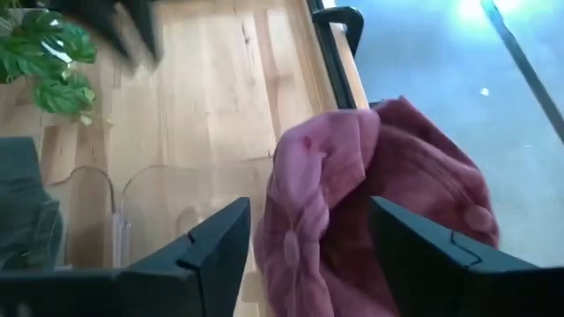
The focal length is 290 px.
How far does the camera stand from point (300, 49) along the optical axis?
1.485 feet

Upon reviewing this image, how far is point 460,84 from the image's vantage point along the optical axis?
1445 millimetres

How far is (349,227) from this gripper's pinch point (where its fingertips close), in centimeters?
12.2

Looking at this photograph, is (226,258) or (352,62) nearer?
(226,258)

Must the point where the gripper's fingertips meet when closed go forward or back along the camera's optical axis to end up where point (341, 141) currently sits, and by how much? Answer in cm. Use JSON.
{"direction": "forward", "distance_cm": 9.6}

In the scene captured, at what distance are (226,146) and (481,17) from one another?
1903mm

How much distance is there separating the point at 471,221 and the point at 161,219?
32.1 centimetres

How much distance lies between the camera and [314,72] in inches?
17.14

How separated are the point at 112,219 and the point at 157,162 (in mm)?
87

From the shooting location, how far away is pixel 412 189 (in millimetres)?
201

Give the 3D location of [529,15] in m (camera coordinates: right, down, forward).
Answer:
(1.393, -0.835, 1.635)

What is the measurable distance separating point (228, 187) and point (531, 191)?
4.729ft

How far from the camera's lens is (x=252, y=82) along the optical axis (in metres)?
0.43

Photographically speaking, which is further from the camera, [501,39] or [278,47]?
[501,39]

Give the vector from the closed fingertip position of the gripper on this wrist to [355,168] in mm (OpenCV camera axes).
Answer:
(38, -12, 97)

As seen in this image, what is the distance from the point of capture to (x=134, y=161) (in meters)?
0.38

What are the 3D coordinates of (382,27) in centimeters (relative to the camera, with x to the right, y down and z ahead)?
(52.6, -73.7, 158.4)

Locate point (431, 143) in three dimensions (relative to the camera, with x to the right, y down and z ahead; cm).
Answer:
(10.6, -1.2, 20.9)

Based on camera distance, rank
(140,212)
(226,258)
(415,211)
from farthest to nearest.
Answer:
(140,212) > (415,211) > (226,258)

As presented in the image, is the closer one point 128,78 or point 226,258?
point 226,258

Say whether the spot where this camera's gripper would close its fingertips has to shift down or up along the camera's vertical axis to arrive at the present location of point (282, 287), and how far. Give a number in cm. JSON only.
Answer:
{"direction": "down", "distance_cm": 6.1}

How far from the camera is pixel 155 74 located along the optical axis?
0.43 m

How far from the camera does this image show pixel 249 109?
41.0 centimetres

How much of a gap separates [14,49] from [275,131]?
31.7 centimetres

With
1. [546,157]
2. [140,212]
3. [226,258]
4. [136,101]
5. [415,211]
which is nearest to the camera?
[226,258]

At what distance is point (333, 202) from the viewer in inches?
8.15

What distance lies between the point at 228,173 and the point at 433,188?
24.9 cm
